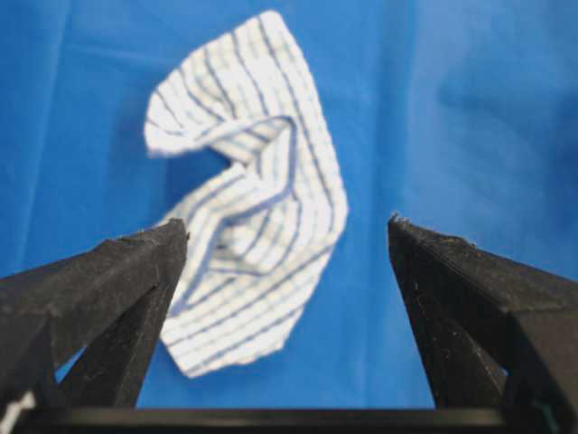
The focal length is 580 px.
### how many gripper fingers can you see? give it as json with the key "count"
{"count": 2}

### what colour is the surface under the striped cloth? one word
blue

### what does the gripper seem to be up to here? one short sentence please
it seems to be about to pick up or straighten out a crumpled striped cloth.

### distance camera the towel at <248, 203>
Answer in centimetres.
45.8 cm

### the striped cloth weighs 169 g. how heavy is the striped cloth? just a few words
169 g

